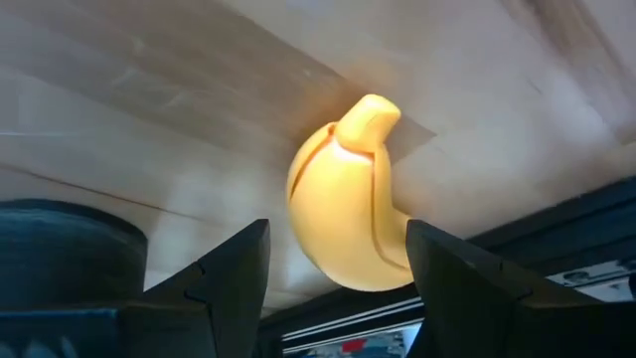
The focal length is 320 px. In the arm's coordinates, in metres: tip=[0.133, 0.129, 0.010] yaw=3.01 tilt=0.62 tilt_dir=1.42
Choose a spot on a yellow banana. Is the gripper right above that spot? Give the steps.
Yellow banana: pixel (348, 213)
Spot straight below the gripper: (348, 235)
Gap right in the picture ~ -0.002 m
Gap up in the picture ~ 0.014 m
Picture right, in the arm's axes = (cos(yaw), sin(yaw)) = (cos(3.01), sin(3.01)) = (-0.991, 0.131)
Picture up, in the arm's axes = (-sin(yaw), cos(yaw)) = (-0.131, -0.991)
Move = gap right * picture right + gap up * picture up = -0.002 * (-0.991, 0.131) + 0.014 * (-0.131, -0.991) = (0.000, -0.014) m
Target = tip + move = (0.133, 0.129) + (0.000, -0.014) = (0.133, 0.115) m
Distance to move = sqrt(0.000**2 + (-0.014)**2) = 0.014 m
Lined up (within 0.02 m)? 0.014 < 0.02, so yes
